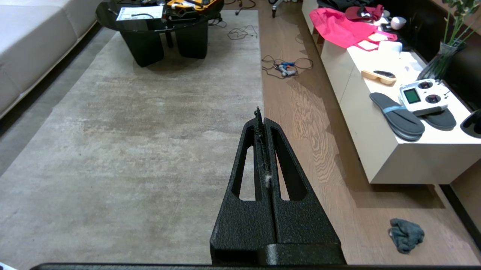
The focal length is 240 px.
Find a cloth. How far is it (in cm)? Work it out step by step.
Pixel: (406, 234)
Endpoints: (392, 241), (416, 223)
Apparent size = √((416 - 392)² + (241 - 223)²) = 30 px
Actual size ≈ 12.6 cm
Depth = focal length · actual size / apparent size = 240 · 12.6 / 30 = 100.8 cm
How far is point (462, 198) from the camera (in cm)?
110.5
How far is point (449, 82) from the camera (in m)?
1.179
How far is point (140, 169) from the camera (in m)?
1.308
